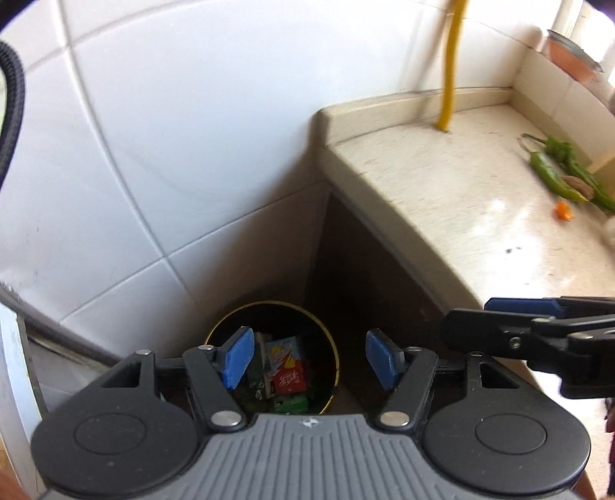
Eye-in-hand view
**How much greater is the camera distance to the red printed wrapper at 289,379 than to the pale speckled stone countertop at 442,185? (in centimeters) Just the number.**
20.8

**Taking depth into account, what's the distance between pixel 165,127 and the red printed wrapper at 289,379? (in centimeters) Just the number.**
43.9

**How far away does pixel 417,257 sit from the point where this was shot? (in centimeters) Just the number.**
25.4

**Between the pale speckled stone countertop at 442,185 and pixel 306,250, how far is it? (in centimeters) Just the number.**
25.9

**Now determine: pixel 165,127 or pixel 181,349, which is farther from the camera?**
pixel 181,349

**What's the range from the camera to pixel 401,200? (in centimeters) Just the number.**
25.7

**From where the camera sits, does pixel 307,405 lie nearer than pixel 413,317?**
No

